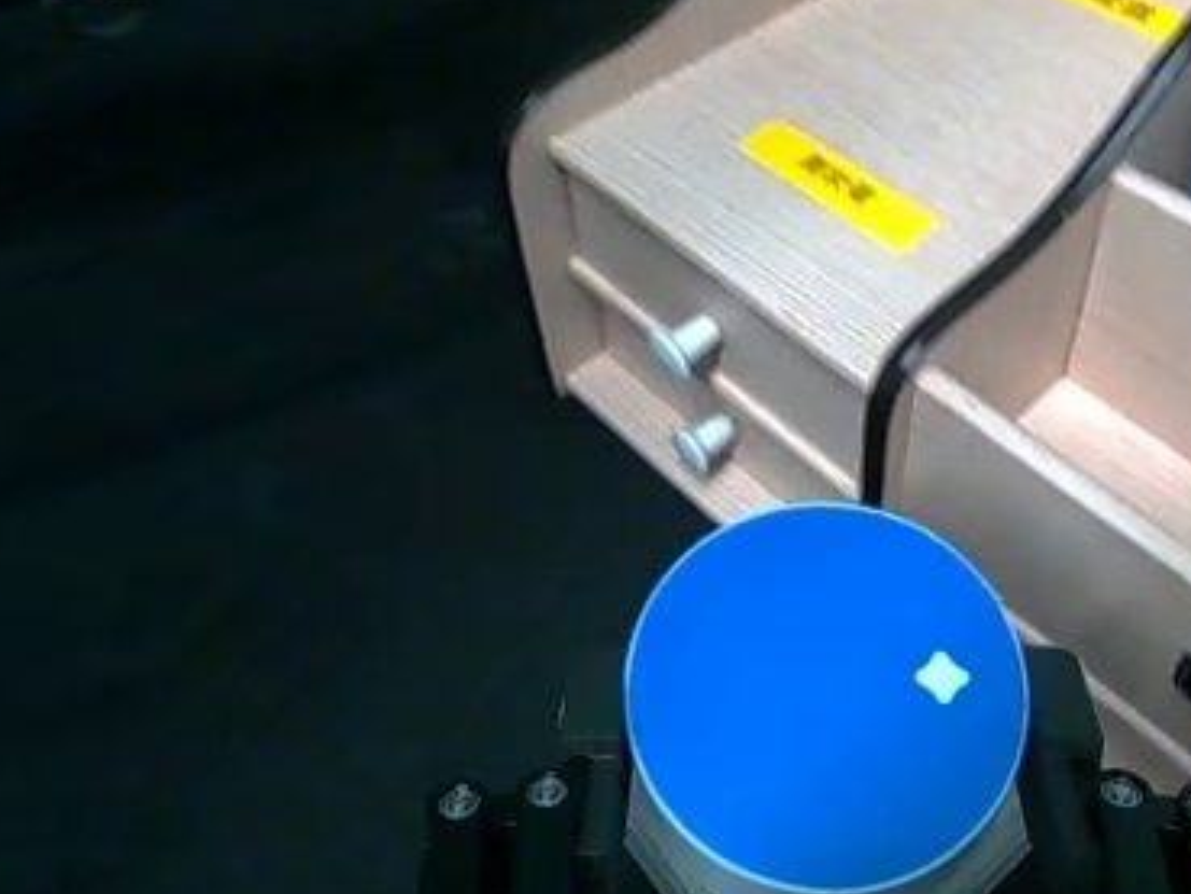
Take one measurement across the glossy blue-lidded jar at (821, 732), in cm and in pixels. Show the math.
Physical span ≈ 4.6 cm
Edges: (628, 737), (1028, 727)
Apparent span = √((1028 − 628)² + (737 − 727)²) = 400 px
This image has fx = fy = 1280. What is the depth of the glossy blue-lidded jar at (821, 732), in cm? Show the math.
Depth = focal length × physical span ÷ apparent span = 1280 × 4.6 ÷ 400 = 14.7 cm
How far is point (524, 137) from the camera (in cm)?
28.6
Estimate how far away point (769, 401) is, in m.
0.28
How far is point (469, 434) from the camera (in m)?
0.34
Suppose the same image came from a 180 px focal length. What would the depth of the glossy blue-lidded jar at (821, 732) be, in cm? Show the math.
Depth = focal length × physical span ÷ apparent span = 180 × 4.6 ÷ 400 = 2.1 cm
